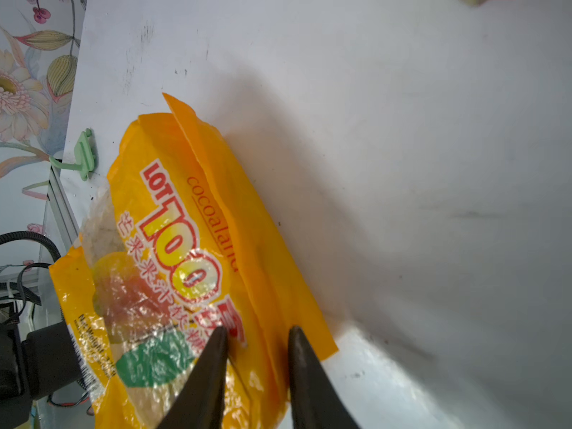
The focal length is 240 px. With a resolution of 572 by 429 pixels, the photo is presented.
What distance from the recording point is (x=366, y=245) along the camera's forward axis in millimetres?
110

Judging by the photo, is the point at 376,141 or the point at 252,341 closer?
the point at 252,341

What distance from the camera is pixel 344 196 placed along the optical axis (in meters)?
0.113

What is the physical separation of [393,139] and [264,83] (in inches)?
2.93

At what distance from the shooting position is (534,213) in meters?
0.084

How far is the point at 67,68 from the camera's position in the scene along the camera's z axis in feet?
1.077

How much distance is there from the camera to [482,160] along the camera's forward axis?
89 mm

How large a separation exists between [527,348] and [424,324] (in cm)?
2.7

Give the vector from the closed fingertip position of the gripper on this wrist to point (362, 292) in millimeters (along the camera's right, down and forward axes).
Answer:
(47, -14, 18)

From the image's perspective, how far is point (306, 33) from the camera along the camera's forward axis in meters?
0.116

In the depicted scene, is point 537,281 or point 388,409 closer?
point 537,281

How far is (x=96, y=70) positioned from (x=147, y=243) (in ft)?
0.949

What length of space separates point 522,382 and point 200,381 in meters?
0.102

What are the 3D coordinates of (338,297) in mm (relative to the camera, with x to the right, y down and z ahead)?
(23, 36, 119)

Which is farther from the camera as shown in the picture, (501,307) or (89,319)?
(89,319)

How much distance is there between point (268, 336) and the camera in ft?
0.268

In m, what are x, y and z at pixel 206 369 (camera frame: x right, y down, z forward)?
(-0.024, 0.043, 0.070)

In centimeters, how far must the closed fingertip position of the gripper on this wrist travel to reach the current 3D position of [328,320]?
4.3

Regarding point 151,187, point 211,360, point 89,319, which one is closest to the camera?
point 211,360

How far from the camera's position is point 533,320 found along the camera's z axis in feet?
0.286

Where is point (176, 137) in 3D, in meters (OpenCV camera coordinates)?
(-0.052, -0.034, 0.105)

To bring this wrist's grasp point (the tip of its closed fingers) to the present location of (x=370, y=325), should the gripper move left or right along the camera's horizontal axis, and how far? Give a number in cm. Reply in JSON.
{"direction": "right", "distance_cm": 5.0}

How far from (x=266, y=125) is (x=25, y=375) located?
0.984ft

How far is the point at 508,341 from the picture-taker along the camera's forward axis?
0.090 meters

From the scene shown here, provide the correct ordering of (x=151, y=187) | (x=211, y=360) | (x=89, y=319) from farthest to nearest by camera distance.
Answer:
(x=89, y=319) → (x=151, y=187) → (x=211, y=360)

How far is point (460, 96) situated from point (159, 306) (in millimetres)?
137

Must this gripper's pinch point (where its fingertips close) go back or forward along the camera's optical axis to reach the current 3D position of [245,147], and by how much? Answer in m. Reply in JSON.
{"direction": "forward", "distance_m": 0.045}
